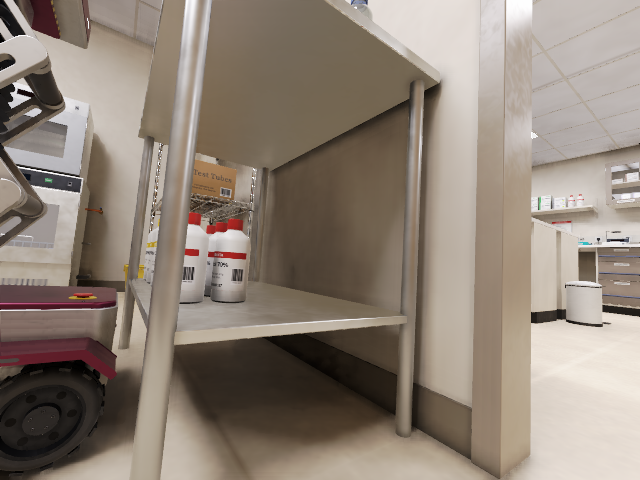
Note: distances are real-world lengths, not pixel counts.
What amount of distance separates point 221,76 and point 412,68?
0.487m

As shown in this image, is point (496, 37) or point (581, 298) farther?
point (581, 298)

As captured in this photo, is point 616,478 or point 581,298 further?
point 581,298

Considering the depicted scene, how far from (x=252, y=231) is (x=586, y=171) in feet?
18.596

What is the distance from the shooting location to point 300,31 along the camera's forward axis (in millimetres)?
596

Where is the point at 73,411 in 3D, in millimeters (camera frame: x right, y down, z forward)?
(-435, 302, 508)

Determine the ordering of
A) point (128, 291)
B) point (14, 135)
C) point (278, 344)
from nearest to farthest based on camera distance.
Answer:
point (14, 135), point (128, 291), point (278, 344)

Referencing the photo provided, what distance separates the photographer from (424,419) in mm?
673

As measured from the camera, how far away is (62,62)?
248.2cm

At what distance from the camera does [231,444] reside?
58.1 cm

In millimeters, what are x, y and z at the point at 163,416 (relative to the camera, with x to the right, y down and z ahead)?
(-205, 231, 376)

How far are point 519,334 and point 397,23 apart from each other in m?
0.928

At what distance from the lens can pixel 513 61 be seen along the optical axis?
626 mm

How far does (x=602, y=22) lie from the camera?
2287mm

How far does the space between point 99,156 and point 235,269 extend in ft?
9.086

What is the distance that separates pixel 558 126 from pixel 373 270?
15.002 feet

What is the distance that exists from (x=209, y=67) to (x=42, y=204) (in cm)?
54.2

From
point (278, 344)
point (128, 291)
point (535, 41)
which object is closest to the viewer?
point (128, 291)

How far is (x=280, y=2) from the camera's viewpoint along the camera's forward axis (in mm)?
533

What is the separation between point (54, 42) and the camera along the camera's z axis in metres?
2.456

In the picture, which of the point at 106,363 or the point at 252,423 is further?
the point at 252,423

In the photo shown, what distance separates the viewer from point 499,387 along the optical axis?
0.547 meters

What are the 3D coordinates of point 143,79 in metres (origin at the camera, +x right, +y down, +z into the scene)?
(-1.733, -1.576, 2.827)
